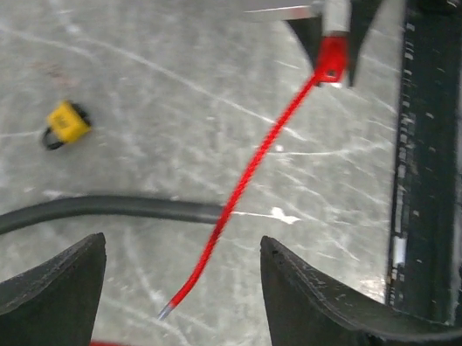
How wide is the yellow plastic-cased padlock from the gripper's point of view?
about 5.0 cm
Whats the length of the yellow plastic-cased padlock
about 7.2 cm
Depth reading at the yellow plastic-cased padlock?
about 47.5 cm
